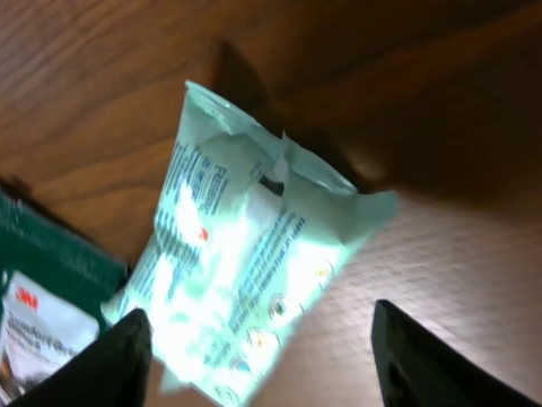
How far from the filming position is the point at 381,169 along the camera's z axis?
13.1 cm

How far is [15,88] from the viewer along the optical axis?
7.07 inches

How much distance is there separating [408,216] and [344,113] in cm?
4.3

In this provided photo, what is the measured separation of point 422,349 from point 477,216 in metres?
0.071

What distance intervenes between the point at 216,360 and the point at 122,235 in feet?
0.257

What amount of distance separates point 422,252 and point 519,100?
5.6cm

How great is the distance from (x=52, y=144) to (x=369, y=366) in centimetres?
18.2

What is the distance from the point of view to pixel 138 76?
0.504 feet

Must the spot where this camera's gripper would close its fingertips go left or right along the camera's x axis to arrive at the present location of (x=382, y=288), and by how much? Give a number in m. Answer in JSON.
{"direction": "right", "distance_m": 0.047}

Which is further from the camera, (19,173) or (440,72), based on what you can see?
(19,173)

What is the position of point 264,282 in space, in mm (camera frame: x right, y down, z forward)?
(-2, 26, 124)

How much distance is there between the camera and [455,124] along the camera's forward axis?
4.71 inches

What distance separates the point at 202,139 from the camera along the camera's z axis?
131mm

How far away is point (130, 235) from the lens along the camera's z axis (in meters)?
0.177

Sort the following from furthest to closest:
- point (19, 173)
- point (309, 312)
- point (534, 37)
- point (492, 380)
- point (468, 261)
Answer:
point (19, 173), point (309, 312), point (468, 261), point (534, 37), point (492, 380)

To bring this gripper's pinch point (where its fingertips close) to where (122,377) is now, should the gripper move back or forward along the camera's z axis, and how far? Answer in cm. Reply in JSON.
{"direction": "back", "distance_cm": 2.1}

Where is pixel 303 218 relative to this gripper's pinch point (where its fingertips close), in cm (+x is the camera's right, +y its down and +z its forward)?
(1.5, -3.0, 2.1)

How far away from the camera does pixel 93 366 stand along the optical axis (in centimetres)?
6.3

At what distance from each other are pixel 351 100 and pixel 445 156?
0.036m

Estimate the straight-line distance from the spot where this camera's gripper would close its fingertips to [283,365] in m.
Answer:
0.081

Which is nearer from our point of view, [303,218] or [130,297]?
[303,218]

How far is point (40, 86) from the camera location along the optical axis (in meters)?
0.174

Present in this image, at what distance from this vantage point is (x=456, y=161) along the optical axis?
0.122 metres

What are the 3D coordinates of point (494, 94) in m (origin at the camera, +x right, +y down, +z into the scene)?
(0.068, -0.033, 0.114)

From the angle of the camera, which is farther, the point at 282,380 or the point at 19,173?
the point at 19,173

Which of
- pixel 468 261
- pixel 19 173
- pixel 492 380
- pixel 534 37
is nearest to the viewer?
pixel 492 380

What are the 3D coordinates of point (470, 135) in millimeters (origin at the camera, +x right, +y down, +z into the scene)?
(63, -22, 119)
